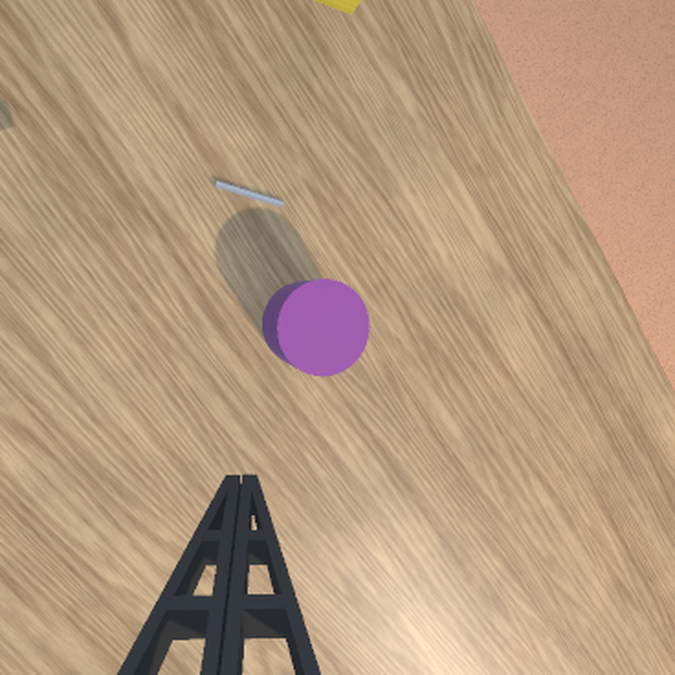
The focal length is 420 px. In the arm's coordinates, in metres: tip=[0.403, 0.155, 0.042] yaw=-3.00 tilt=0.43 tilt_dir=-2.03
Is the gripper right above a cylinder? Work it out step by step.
Cylinder: pixel (316, 325)
Where the gripper would land: (207, 392)
Error right in the picture ≈ 0.046 m
Error up in the picture ≈ 0.034 m
Picture right, in the arm's axes = (cos(yaw), sin(yaw)) = (cos(-3.00), sin(-3.00)) = (-0.990, -0.141)
Picture up, in the arm's axes = (-sin(yaw), cos(yaw)) = (0.141, -0.990)
Move = error right · picture right + error up · picture up = 0.046 · (-0.990, -0.141) + 0.034 · (0.141, -0.990) = (-0.041, -0.040) m
Goal = tip + move = (0.403, 0.155) + (-0.041, -0.040) = (0.362, 0.115) m
Length of the move = √((-0.041)² + (-0.040)²) = 0.057 m
Lined up (within 0.02 m)? 0.057 ≥ 0.02, so no
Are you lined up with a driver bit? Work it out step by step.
Driver bit: pixel (248, 193)
Where the gripper would land: (207, 392)
Error right in the picture ≈ 0.023 m
Error up in the picture ≈ 0.097 m
Picture right, in the arm's axes = (cos(yaw), sin(yaw)) = (cos(-3.00), sin(-3.00)) = (-0.990, -0.141)
Picture up, in the arm's axes = (-sin(yaw), cos(yaw)) = (0.141, -0.990)
Move = error right · picture right + error up · picture up = 0.023 · (-0.990, -0.141) + 0.097 · (0.141, -0.990) = (-0.009, -0.099) m
Goal = tip + move = (0.403, 0.155) + (-0.009, -0.099) = (0.394, 0.056) m
Length of the move = √((-0.009)² + (-0.099)²) = 0.099 m
Lined up (within 0.02 m)? 0.099 ≥ 0.02, so no
